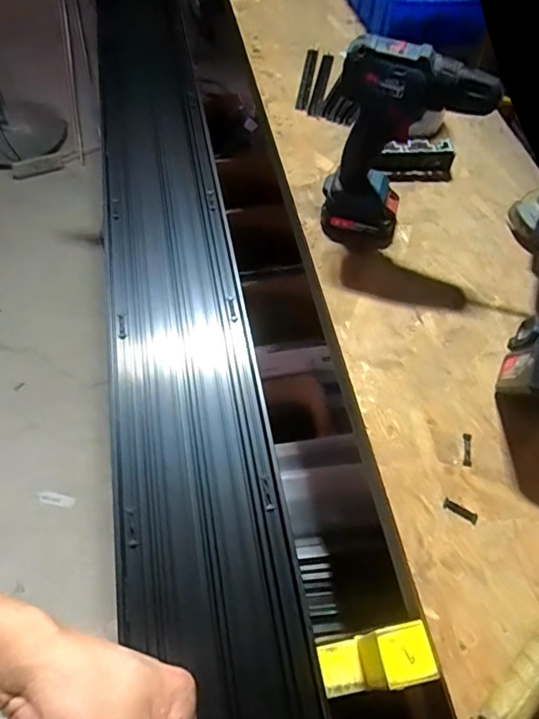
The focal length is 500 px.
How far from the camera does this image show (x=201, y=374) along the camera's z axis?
52.3 centimetres

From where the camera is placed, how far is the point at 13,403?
1550mm

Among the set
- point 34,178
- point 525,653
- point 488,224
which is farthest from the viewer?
point 34,178

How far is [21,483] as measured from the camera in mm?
1466

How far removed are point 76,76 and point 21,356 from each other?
130.6 cm

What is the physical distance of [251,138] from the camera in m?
1.65

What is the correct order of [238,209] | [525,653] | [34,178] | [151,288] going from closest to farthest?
[525,653], [151,288], [238,209], [34,178]

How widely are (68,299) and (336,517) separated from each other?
1.31m

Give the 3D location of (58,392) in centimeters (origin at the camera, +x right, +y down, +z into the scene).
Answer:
(-67.1, 10.4, 158.4)

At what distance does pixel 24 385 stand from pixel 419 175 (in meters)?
1.36

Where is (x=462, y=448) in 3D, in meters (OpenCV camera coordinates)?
(0.195, 0.090, 0.502)

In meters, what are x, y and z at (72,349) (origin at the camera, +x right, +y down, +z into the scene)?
(-0.660, -0.035, 1.667)

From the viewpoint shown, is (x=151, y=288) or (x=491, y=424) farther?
(x=151, y=288)

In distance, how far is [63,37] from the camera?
1970 millimetres

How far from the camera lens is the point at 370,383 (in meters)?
0.54

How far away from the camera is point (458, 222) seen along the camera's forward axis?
674mm

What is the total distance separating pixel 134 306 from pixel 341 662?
43.2 cm

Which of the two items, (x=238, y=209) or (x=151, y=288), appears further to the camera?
(x=238, y=209)

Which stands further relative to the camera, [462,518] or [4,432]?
[4,432]

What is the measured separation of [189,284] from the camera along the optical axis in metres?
0.59

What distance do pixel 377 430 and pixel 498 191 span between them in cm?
43.0

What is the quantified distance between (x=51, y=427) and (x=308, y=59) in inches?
48.59

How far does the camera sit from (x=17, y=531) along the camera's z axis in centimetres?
142.3
